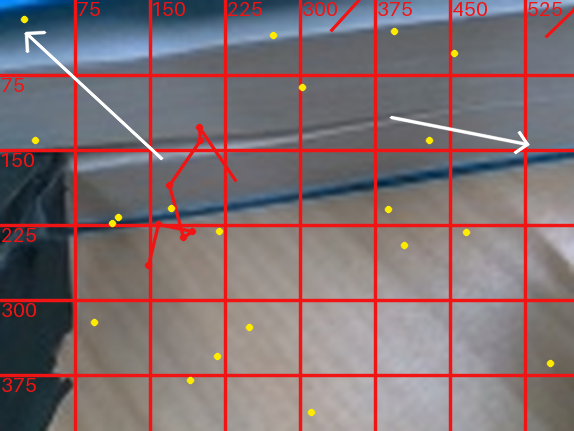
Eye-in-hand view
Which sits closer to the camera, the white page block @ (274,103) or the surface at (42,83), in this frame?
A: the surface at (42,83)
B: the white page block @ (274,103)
A: the surface at (42,83)
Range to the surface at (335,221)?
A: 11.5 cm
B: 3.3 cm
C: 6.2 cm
A: 11.5 cm
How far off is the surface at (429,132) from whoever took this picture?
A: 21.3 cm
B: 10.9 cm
B: 10.9 cm
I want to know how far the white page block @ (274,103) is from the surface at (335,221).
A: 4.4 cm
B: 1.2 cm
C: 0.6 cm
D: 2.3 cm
D: 2.3 cm
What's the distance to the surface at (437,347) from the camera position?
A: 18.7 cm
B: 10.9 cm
B: 10.9 cm
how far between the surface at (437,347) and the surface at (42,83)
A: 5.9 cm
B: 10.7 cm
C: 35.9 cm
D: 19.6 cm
A: 5.9 cm
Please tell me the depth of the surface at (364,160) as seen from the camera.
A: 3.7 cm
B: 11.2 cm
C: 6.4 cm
B: 11.2 cm
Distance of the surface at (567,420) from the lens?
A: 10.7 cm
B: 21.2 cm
A: 10.7 cm
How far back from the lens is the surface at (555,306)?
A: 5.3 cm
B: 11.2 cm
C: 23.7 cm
B: 11.2 cm
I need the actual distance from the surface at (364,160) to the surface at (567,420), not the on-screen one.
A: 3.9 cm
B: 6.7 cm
A: 3.9 cm
